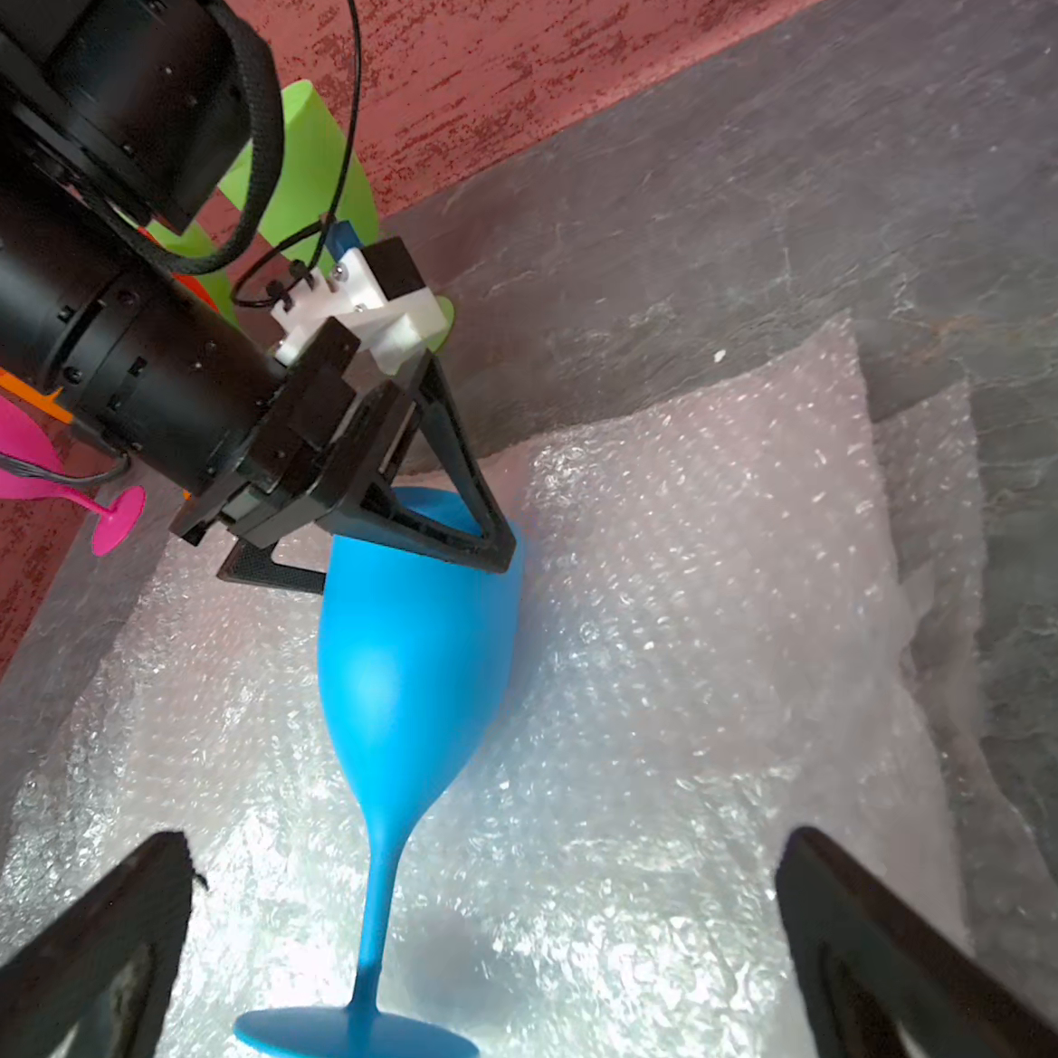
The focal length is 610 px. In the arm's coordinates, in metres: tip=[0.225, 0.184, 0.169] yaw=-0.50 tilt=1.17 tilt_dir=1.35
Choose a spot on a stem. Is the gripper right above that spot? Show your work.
Stem: at (382, 897)
Spot straight below the gripper: (712, 938)
Offset right in the image ≈ -0.092 m
Offset up in the image ≈ 0.010 m
Image right, in the arm's axes = (cos(yaw), sin(yaw)) = (cos(-0.50), sin(-0.50)) = (0.878, -0.479)
Image up, in the arm's axes = (-sin(yaw), cos(yaw)) = (0.479, 0.878)
Move = offset right * image right + offset up * image up = -0.092 * (0.878, -0.479) + 0.010 * (0.479, 0.878) = (-0.076, 0.053) m
New position = tip + move = (0.225, 0.184) + (-0.076, 0.053) = (0.149, 0.237) m
Distance to move = sqrt((-0.076)^2 + 0.053^2) = 0.093 m
Lined up (within 0.02 m)? 0.093 >= 0.02, so no
